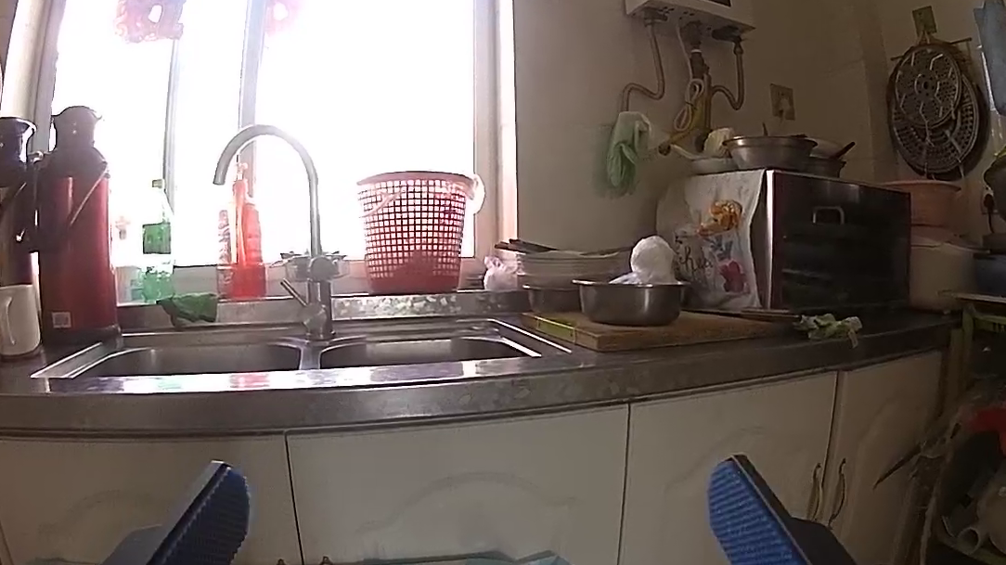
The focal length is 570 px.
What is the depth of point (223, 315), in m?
1.016
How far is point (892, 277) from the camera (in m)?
1.012
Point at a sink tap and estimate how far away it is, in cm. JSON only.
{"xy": [317, 266], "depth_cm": 93.0}
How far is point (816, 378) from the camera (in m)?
0.766
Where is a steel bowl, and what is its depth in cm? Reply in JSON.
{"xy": [616, 304], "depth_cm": 82.6}
